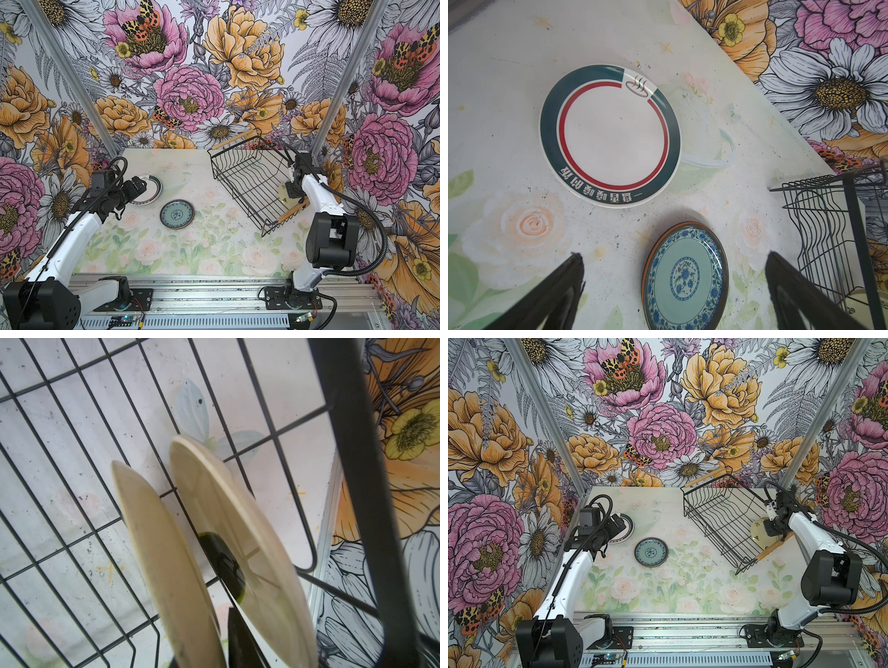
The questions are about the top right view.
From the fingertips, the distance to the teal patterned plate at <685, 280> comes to 0.22 metres.
